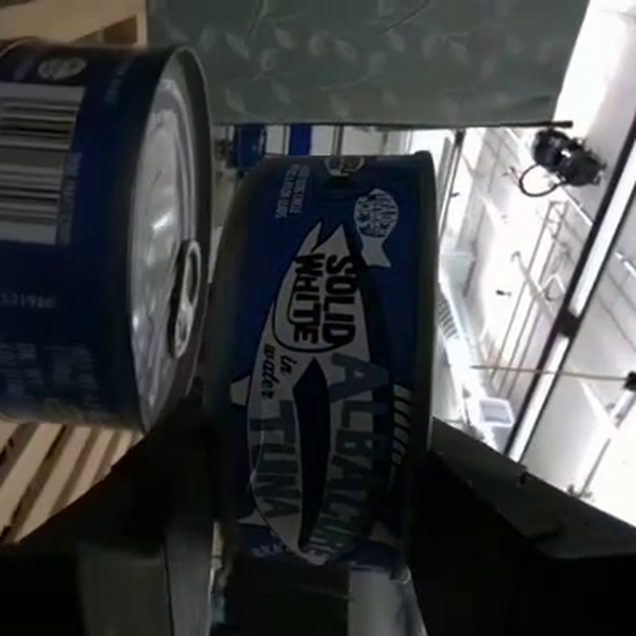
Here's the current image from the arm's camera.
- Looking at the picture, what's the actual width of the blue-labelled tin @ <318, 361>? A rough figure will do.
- That'd be about 3 cm.
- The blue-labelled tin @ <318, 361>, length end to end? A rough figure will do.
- That's around 7 cm.
